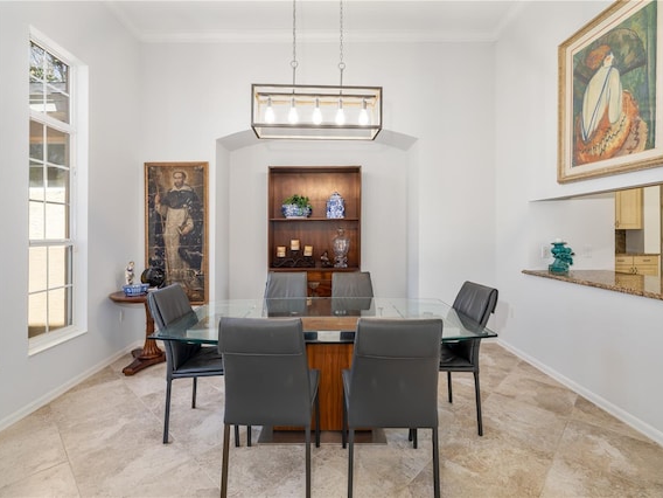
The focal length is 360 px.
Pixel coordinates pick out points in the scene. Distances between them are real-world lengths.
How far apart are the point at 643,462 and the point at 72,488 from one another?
3.12 m

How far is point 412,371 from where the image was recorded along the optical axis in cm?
165

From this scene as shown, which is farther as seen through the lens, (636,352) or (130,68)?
(130,68)

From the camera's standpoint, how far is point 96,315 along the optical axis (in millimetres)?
3391

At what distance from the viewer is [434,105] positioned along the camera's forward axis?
4.20m

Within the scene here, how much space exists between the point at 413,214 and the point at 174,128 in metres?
3.01

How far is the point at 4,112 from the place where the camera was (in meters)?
2.40

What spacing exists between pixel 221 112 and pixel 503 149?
128 inches

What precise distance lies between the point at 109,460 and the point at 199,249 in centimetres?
241

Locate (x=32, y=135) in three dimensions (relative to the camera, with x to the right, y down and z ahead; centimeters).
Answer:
(-232, -88, 277)

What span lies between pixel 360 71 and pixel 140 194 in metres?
2.89

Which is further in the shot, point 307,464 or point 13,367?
point 13,367

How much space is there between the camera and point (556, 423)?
2.46m

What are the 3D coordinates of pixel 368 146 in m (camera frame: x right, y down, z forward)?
(0.48, -1.34, 4.72)

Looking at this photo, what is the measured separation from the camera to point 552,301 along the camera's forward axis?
10.8ft

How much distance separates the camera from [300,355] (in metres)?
1.64

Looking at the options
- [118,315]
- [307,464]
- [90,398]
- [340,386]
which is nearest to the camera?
[307,464]

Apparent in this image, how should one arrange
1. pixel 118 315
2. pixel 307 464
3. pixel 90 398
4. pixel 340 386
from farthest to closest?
pixel 118 315 → pixel 90 398 → pixel 340 386 → pixel 307 464

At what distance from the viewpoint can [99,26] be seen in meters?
3.43

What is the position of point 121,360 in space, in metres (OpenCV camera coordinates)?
(-2.14, 1.14, 3.65)

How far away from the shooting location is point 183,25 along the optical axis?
394cm

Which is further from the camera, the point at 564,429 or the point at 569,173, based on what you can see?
the point at 569,173

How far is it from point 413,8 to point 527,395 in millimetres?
3808
